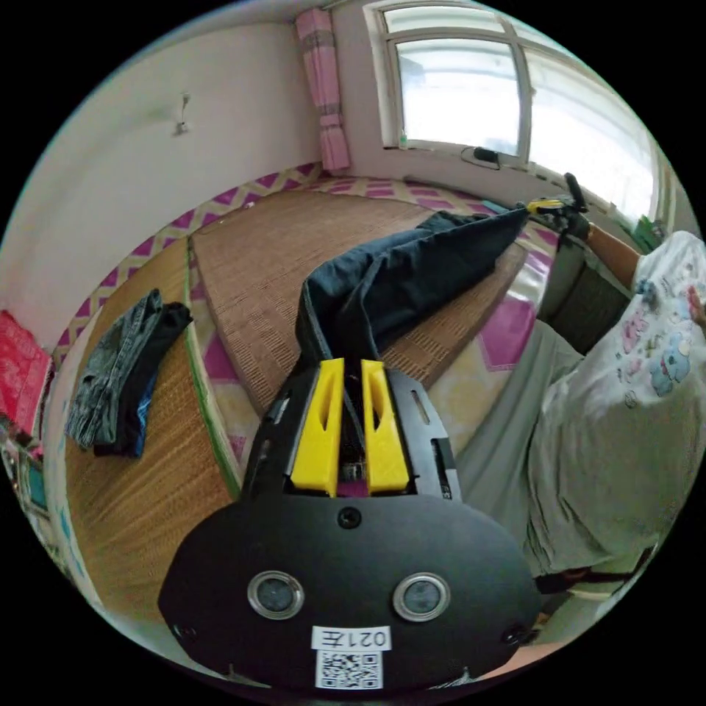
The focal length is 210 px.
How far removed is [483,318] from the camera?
38.0cm

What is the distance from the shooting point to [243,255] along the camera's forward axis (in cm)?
65.4

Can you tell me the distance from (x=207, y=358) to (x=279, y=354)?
188 mm

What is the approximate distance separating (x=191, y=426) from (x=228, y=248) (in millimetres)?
818

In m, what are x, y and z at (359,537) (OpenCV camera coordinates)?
(0.001, 0.046, 0.042)

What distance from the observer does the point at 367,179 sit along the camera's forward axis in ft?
4.420

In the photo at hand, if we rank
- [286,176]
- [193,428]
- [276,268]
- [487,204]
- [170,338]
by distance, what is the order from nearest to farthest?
[193,428], [170,338], [276,268], [487,204], [286,176]

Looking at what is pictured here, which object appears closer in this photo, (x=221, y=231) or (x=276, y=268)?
(x=276, y=268)

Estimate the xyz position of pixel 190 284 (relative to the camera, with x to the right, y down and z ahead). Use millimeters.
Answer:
(-634, -284, 616)

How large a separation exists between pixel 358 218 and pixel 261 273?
46.6 centimetres

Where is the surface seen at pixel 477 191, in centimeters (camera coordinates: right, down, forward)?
(77.6, -107.5, 93.6)

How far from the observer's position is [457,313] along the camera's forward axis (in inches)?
15.34

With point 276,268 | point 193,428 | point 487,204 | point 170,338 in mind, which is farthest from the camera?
point 487,204

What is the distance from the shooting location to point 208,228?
1.126 meters

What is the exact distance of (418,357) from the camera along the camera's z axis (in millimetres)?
341

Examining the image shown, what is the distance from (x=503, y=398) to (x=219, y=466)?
18.64 inches

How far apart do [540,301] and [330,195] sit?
4.140ft

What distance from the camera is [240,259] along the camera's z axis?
63.5 cm

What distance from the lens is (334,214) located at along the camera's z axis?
79.1 centimetres

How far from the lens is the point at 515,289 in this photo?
42.8cm

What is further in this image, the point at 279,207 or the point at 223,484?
the point at 279,207

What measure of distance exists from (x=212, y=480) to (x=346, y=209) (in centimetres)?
105.3

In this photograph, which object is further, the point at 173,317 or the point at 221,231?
the point at 221,231
